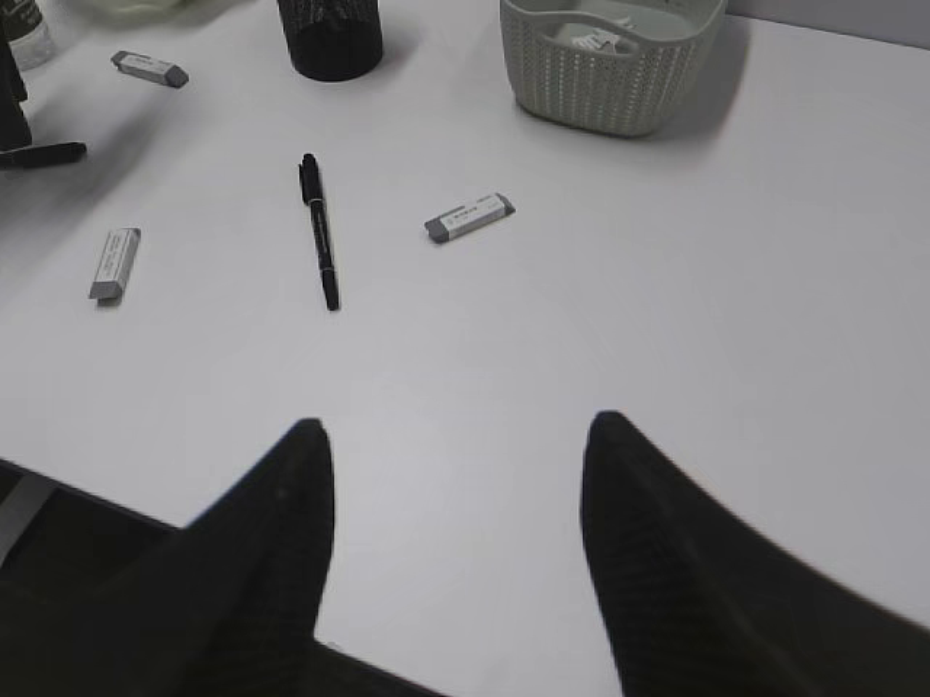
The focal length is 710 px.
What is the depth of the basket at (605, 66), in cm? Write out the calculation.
Physical size: about 13.3 cm
Opposite edges: (507, 68), (699, 68)
Size in pixels = 699 - 507 = 192 px
Depth = focal length * physical size / size in pixels = 710 * 13.3 / 192 = 49.2 cm
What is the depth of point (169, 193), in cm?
50.4
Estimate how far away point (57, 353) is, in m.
0.426
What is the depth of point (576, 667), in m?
0.319
